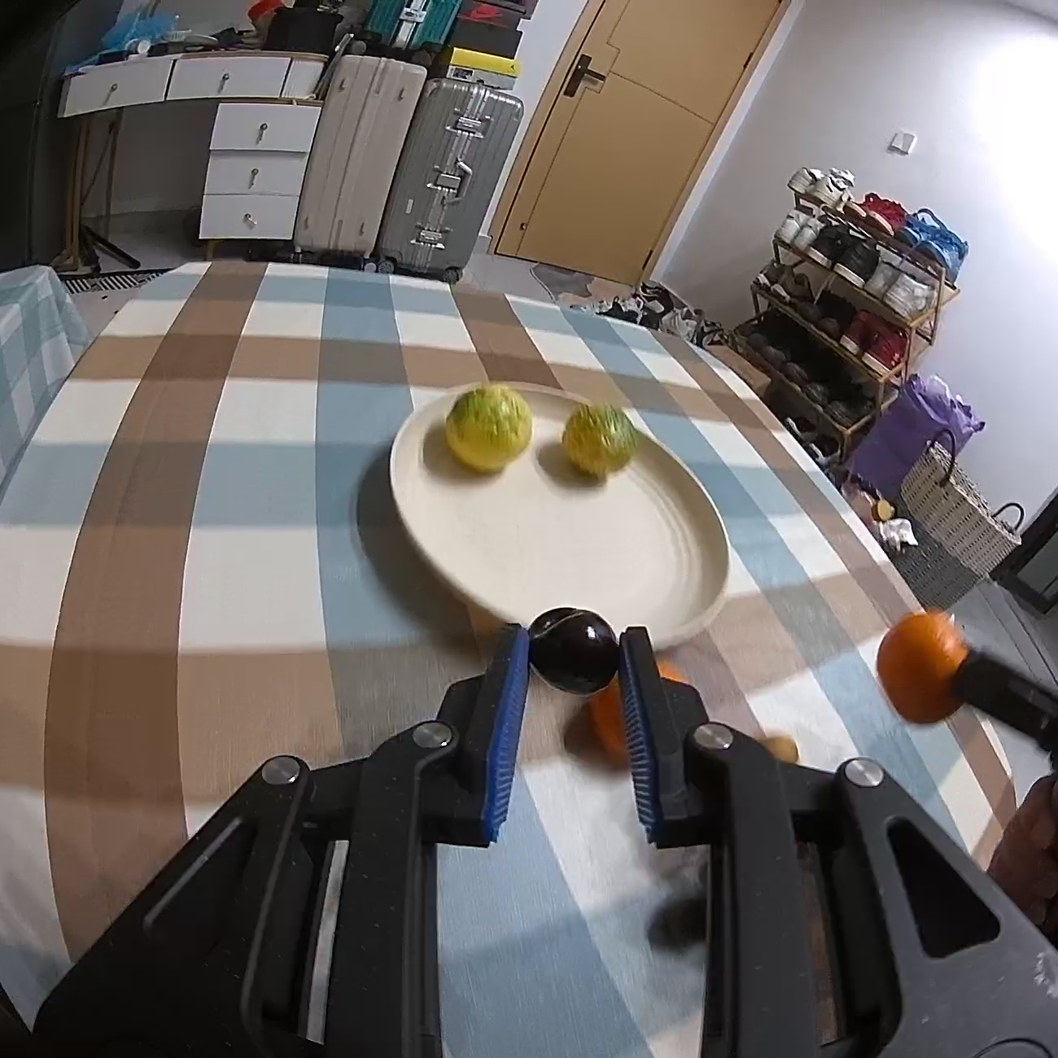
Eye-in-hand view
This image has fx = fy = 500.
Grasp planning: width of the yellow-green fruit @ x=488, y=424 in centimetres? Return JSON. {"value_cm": 5.2}
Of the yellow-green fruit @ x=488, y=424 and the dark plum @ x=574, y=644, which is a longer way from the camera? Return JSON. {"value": "yellow-green fruit"}
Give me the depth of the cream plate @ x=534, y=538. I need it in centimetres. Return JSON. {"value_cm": 29.3}
